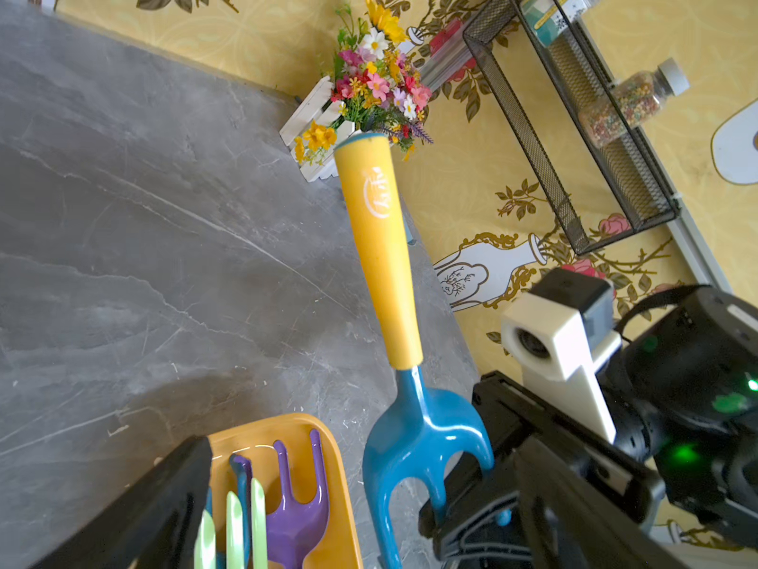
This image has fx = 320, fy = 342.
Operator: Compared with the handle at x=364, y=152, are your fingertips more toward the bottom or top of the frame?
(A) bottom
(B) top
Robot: (A) bottom
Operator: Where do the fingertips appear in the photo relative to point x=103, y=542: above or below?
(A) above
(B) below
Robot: (A) above
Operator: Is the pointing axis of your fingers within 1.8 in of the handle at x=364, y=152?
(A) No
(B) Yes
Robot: (A) No
